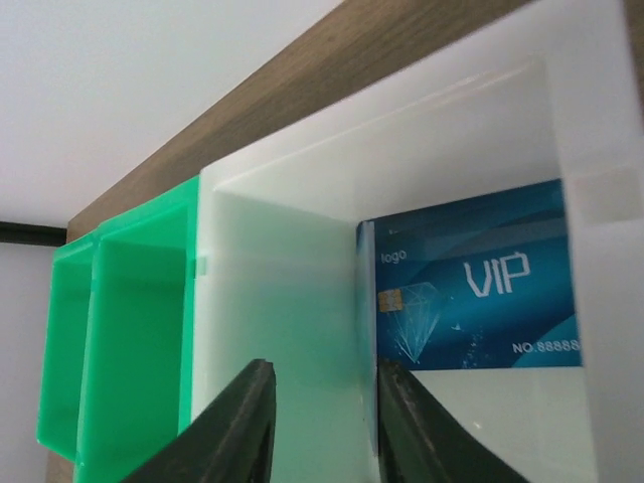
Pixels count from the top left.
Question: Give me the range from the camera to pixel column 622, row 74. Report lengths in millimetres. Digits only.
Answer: 62

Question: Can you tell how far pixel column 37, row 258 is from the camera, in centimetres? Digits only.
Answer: 65

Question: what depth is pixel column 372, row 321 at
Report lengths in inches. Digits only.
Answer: 6

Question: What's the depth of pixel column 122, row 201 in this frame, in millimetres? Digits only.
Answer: 450

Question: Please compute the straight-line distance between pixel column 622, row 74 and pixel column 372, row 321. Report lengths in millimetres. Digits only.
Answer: 122

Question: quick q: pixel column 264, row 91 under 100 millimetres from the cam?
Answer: no

